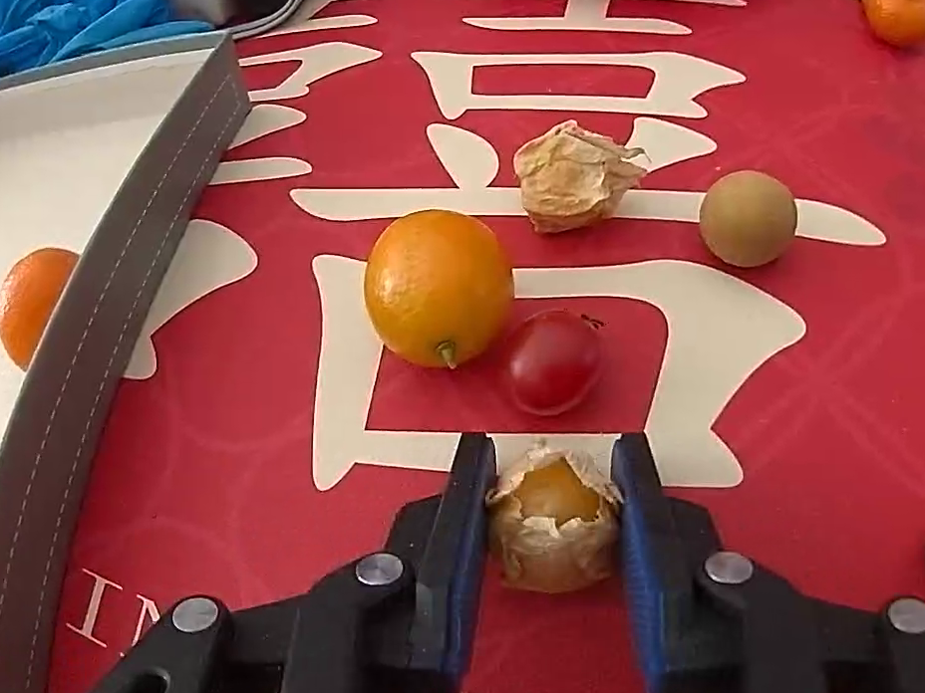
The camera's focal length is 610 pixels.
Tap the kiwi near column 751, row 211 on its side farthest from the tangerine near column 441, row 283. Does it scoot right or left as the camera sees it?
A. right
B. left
B
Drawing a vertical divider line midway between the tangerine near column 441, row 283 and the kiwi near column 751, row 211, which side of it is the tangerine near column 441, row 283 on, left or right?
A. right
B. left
B
